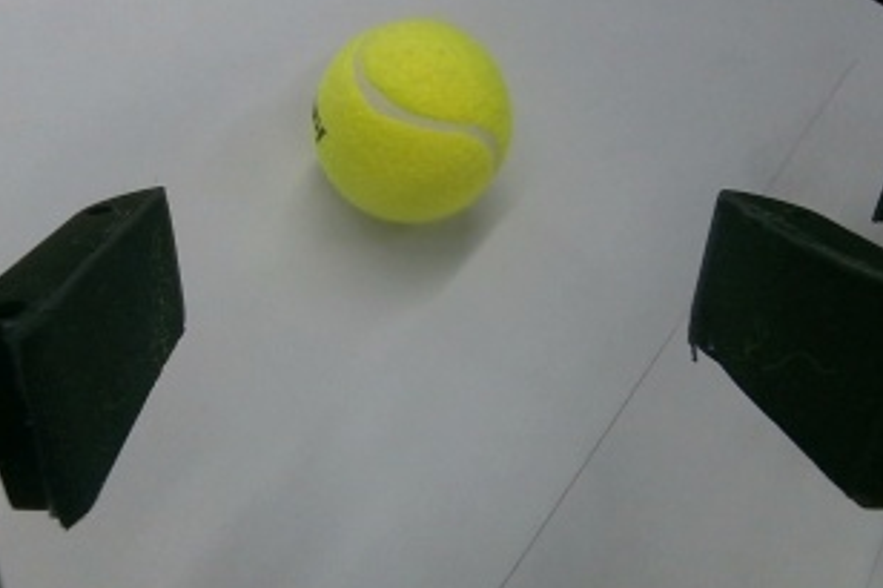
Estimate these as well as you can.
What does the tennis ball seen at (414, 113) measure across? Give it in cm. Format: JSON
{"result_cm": 6.2}
